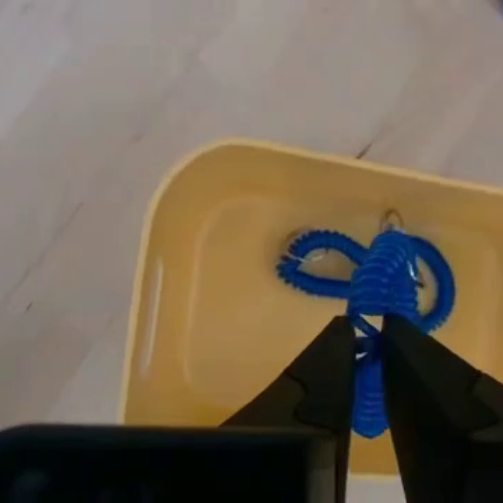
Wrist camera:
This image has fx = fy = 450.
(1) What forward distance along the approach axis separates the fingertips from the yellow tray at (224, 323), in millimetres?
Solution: Looks like 118 mm.
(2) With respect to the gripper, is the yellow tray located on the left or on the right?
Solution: Left, no doubt.
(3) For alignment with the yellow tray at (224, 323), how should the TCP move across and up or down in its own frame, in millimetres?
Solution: You'd move 56 mm left and 60 mm down.
